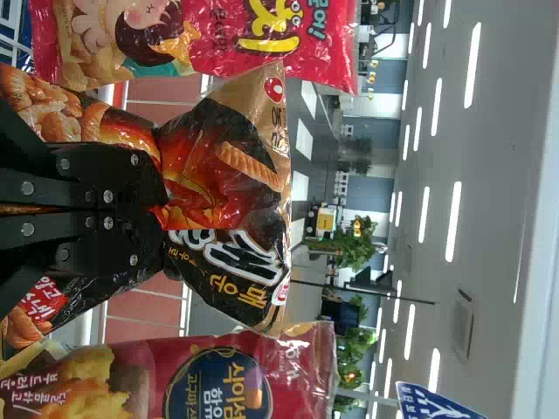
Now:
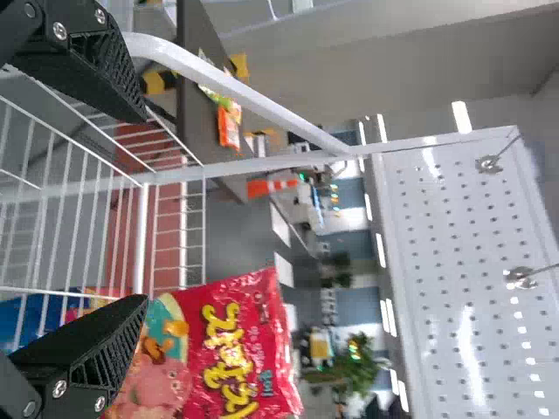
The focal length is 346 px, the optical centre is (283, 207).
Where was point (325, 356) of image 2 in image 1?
[328, 229]
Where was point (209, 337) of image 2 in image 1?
out of view
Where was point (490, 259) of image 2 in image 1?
out of view
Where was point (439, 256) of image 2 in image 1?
out of view
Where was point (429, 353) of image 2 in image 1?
out of view
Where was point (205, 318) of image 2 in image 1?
out of view
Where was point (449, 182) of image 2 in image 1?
out of view
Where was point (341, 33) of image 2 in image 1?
out of view
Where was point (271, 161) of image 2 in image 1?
out of view
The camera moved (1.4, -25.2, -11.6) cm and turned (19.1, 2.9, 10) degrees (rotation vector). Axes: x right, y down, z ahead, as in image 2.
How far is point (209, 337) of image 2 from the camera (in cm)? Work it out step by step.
Match in image 1: out of view, so can't triangulate
Estimated depth ≈ 38.1 cm
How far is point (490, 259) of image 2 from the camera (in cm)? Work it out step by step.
Match in image 1: out of view, so can't triangulate
Estimated depth ≈ 39.7 cm
